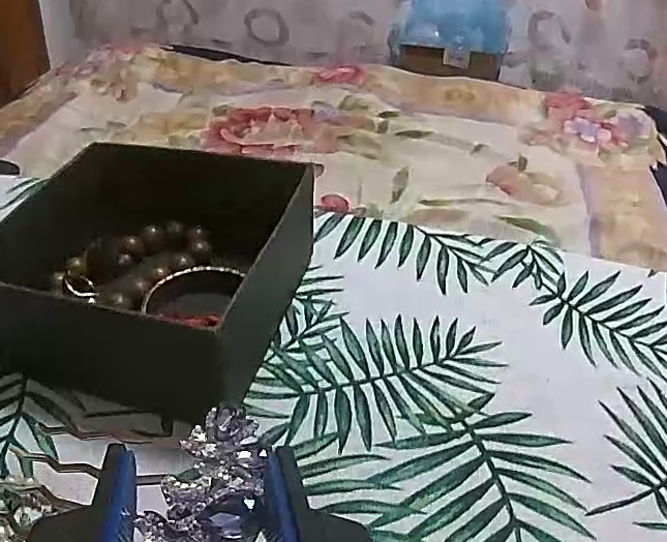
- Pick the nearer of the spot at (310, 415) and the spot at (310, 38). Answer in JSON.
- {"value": "spot at (310, 415)"}
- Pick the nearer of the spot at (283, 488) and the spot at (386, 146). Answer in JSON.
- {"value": "spot at (283, 488)"}
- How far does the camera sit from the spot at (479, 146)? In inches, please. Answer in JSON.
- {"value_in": 45.3}
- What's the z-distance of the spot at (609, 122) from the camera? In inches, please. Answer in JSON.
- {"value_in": 49.8}
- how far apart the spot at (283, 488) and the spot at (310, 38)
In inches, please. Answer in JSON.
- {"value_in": 84.6}
